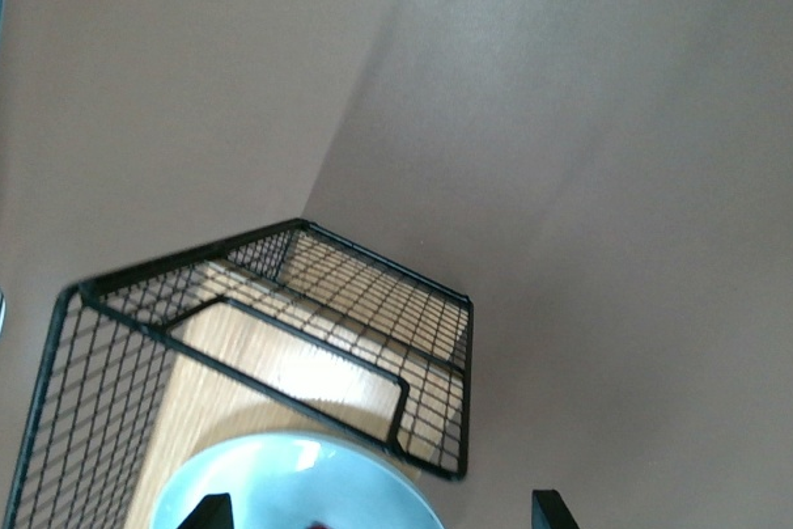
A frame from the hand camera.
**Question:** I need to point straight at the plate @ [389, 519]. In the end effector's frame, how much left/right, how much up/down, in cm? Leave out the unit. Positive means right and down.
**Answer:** (-0.4, 6.8)

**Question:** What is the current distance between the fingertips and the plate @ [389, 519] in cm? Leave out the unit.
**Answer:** 13.3

